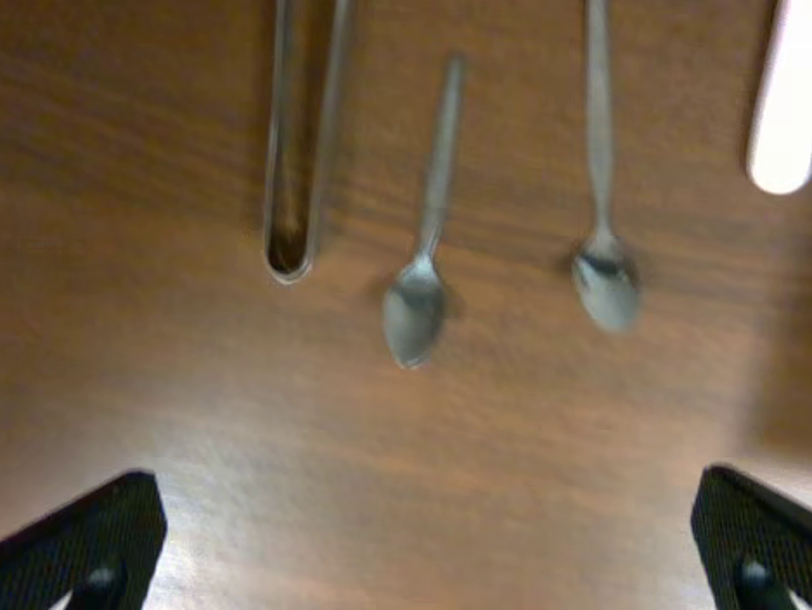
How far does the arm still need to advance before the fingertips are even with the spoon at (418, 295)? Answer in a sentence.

The fingertips would draw even with the spoon at (418, 295) after a forward move of 6.2 in.

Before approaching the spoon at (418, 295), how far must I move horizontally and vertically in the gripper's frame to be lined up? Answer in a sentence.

Move the gripper 0.2 in to the left and 1.5 in down.

